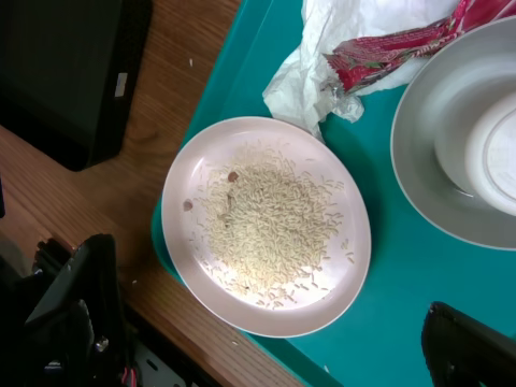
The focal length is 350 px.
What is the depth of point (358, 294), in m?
0.279
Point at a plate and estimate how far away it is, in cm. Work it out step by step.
Location: (287, 320)
Edges: (266, 118), (266, 335)
Size in the image = 335 − 118 = 217 px
Actual size ≈ 18.4 cm
Distance = focal length × actual size / size in the image = 350 × 18.4 / 217 = 29.7 cm
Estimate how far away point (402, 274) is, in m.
0.261
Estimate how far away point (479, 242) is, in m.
0.193
